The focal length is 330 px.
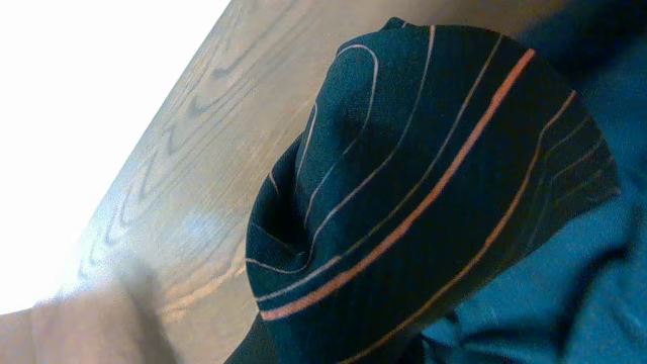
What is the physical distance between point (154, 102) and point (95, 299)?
516mm

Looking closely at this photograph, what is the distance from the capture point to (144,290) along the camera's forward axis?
626 mm

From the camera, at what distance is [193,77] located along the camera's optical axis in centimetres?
53.5

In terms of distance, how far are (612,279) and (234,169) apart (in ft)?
1.341

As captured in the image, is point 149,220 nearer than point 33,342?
Yes

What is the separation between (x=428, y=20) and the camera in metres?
0.298

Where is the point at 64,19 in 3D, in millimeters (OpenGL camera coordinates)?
(-347, 218, -440)

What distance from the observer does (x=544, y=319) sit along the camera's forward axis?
20.5 centimetres

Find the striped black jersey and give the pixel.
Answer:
(425,182)

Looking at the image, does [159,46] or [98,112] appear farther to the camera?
[98,112]

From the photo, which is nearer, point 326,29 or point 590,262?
point 590,262

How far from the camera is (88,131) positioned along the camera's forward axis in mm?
609

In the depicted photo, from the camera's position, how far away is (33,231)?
0.811 metres

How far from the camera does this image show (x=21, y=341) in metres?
1.081

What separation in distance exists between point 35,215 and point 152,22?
599mm

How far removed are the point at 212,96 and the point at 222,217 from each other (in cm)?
18.5

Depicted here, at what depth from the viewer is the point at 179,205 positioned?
1.814 feet

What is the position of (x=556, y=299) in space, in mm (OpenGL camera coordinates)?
(146, -74, -201)
